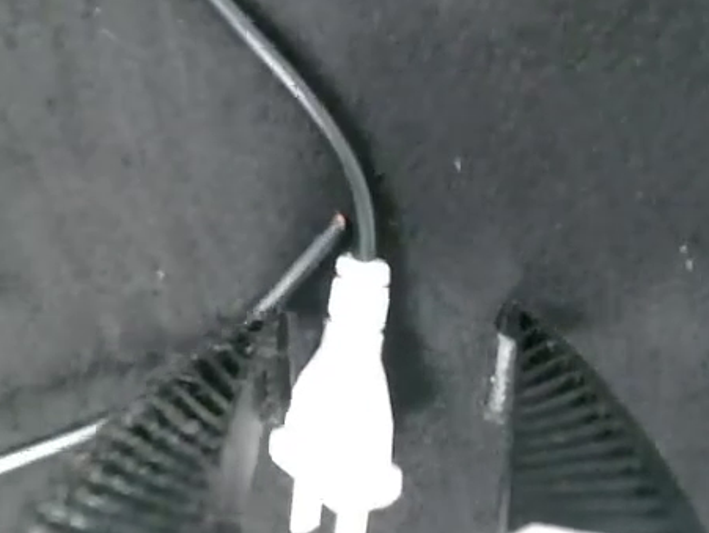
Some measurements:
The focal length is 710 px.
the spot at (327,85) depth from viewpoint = 10.9 cm
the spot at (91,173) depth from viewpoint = 11.8 cm
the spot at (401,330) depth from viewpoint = 12.6 cm
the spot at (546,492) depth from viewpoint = 8.9 cm
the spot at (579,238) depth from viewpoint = 11.7 cm
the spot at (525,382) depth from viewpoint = 10.5 cm
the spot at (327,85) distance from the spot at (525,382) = 5.4 cm
